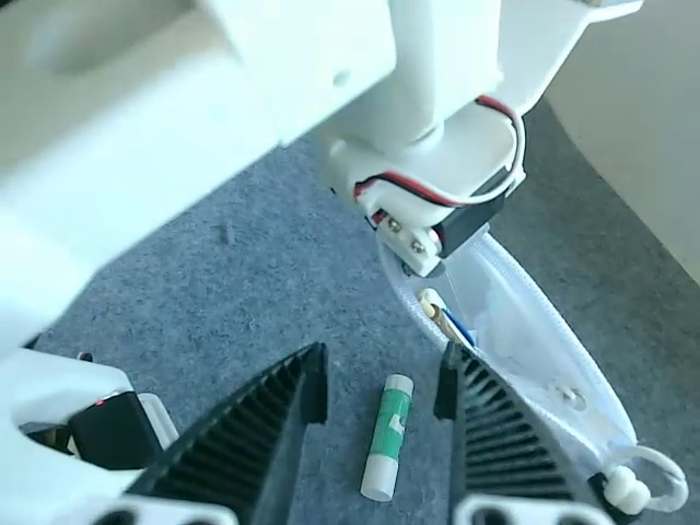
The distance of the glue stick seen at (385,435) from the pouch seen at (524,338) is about 163 millimetres.
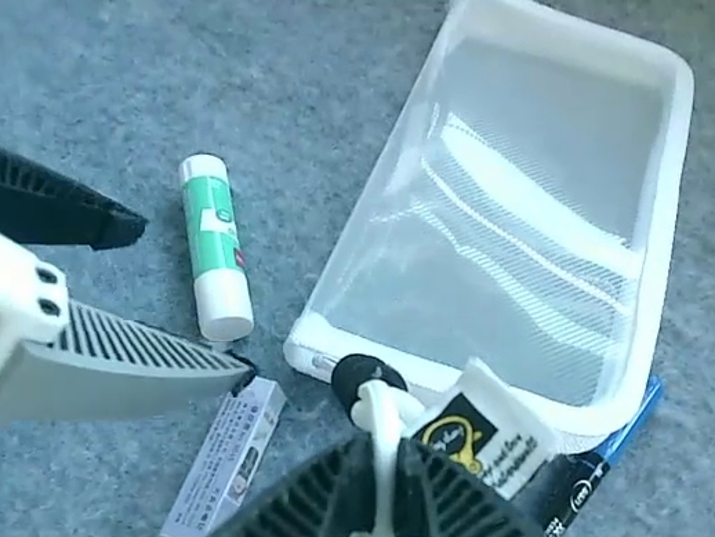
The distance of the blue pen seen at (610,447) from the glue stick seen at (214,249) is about 169 millimetres.
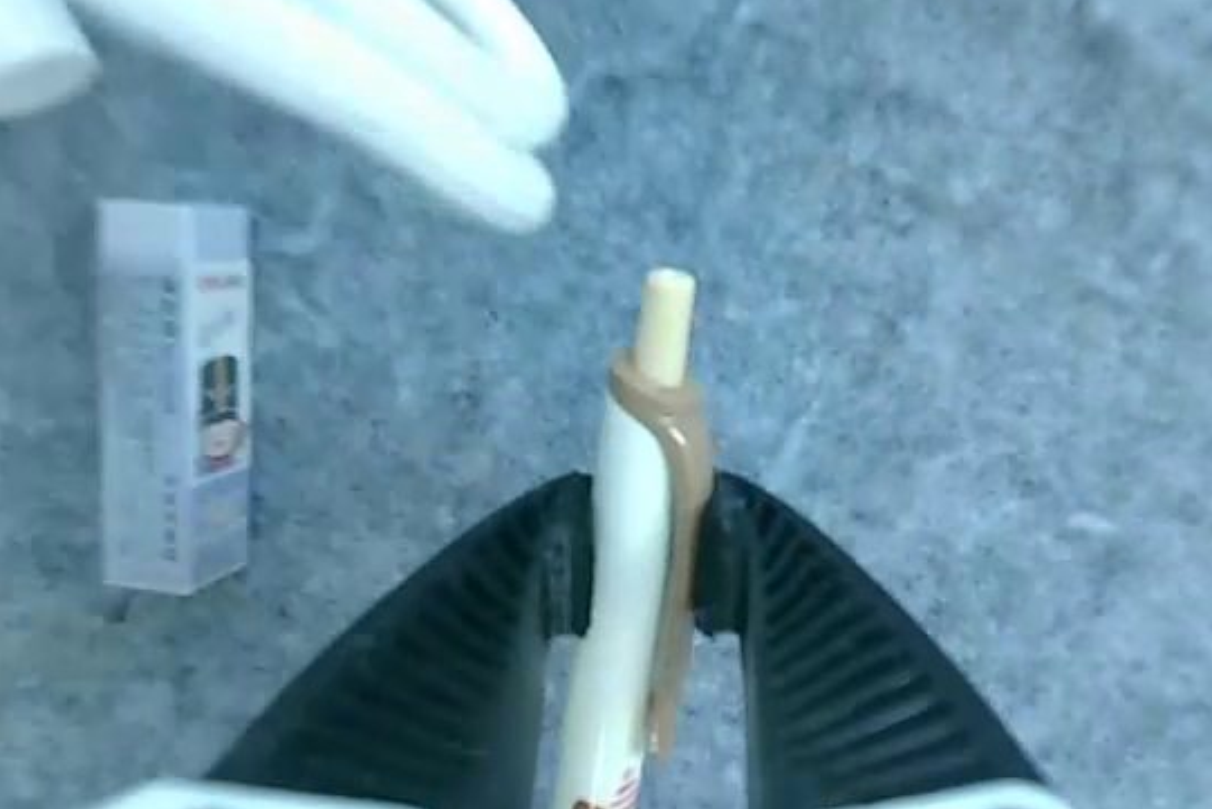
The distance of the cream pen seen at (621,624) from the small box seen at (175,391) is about 80 millimetres.
